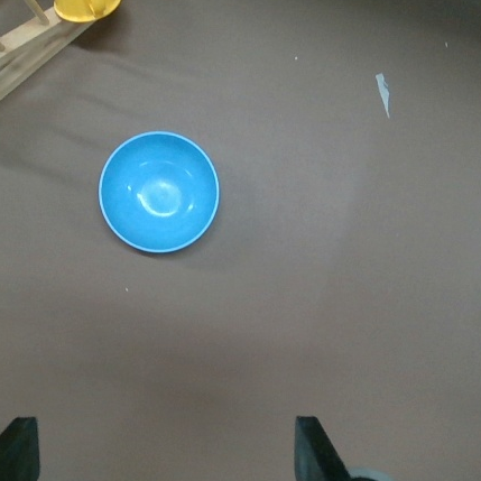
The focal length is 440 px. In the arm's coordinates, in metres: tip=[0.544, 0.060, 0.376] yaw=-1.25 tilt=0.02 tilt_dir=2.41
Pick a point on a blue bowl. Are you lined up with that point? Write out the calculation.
Blue bowl: pixel (158, 181)
Going straight down, the gripper lands at: (192, 282)
Offset right in the image ≈ -0.038 m
Offset up in the image ≈ 0.124 m
Image right, in the arm's axes = (cos(yaw), sin(yaw)) = (cos(-1.25), sin(-1.25)) = (0.315, -0.949)
Image up, in the arm's axes = (-sin(yaw), cos(yaw)) = (0.949, 0.315)
Move = offset right × image right + offset up × image up = -0.038 × (0.315, -0.949) + 0.124 × (0.949, 0.315) = (0.106, 0.075) m
Target = tip + move = (0.544, 0.060) + (0.106, 0.075) = (0.650, 0.135) m
Distance to move = √(0.106² + 0.075²) = 0.130 m
Lined up (within 0.02 m)? 0.130 ≥ 0.02, so no
